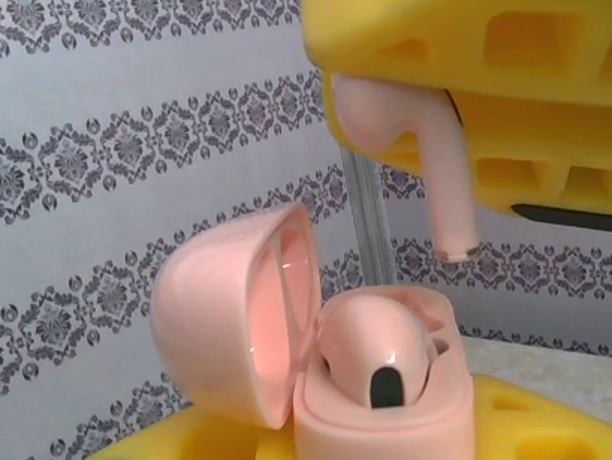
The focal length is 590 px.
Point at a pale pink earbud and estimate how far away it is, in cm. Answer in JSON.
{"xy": [376, 348], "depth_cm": 6.3}
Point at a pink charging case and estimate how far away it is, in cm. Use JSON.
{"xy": [240, 318], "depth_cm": 6.0}
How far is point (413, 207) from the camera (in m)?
0.854
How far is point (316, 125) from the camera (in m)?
0.813
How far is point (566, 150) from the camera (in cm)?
8.0
